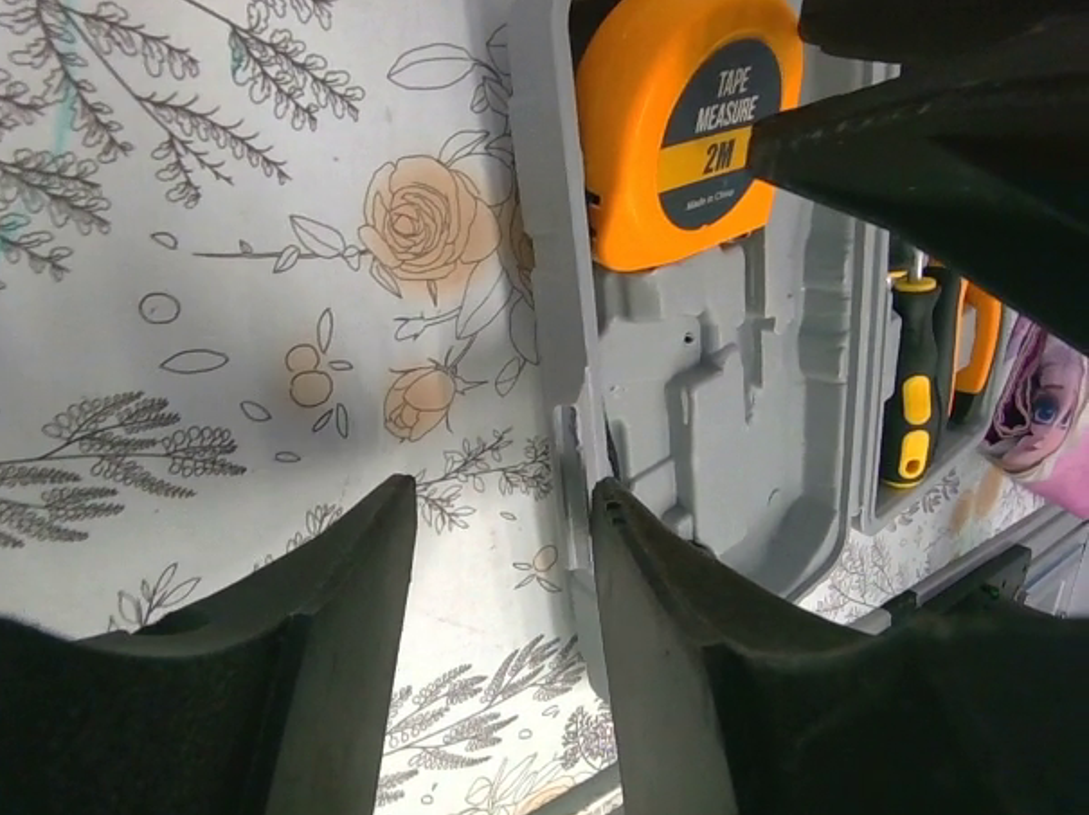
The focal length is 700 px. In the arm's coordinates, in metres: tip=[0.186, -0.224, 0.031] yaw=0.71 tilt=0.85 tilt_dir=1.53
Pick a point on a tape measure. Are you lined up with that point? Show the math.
Tape measure: at (695, 58)
Where the gripper would land, going straight down: (442, 461)
Offset right in the image ≈ 0.037 m
Offset up in the image ≈ 0.087 m
Image right, in the arm's axes = (cos(yaw), sin(yaw)) = (cos(0.71), sin(0.71)) = (0.758, 0.652)
Image up, in the arm's axes = (-sin(yaw), cos(yaw)) = (-0.652, 0.758)
Move = offset right * image right + offset up * image up = 0.037 * (0.758, 0.652) + 0.087 * (-0.652, 0.758) = (-0.029, 0.090) m
New position = tip + move = (0.186, -0.224) + (-0.029, 0.090) = (0.157, -0.134) m
Length of the move = sqrt((-0.029)^2 + 0.090^2) = 0.095 m
Lined up (within 0.02 m)? 0.095 >= 0.02, so no
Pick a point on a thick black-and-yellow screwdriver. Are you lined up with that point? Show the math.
Thick black-and-yellow screwdriver: at (911, 427)
Where the gripper would land, going straight down: (442, 461)
Offset right in the image ≈ 0.192 m
Offset up in the image ≈ -0.023 m, ignoring height (the point only appears above the landing spot because of the viewpoint)
Image right, in the arm's axes = (cos(yaw), sin(yaw)) = (cos(0.71), sin(0.71)) = (0.758, 0.652)
Image up, in the arm's axes = (-sin(yaw), cos(yaw)) = (-0.652, 0.758)
Move = offset right * image right + offset up * image up = 0.192 * (0.758, 0.652) + (-0.023) * (-0.652, 0.758) = (0.161, 0.108) m
New position = tip + move = (0.186, -0.224) + (0.161, 0.108) = (0.347, -0.116) m
Length of the move = sqrt(0.161^2 + 0.108^2) = 0.194 m
Lined up (within 0.02 m)? 0.194 >= 0.02, so no
